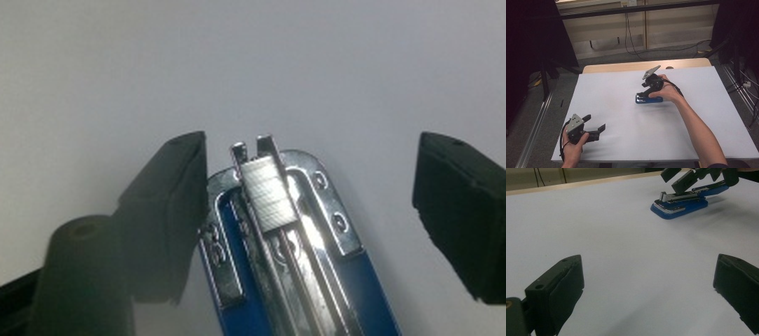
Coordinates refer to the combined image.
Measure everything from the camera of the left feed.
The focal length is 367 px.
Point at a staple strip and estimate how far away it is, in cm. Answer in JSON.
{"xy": [267, 188], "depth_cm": 11.8}
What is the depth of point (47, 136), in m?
0.167
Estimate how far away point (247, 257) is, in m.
0.121
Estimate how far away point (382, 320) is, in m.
0.121
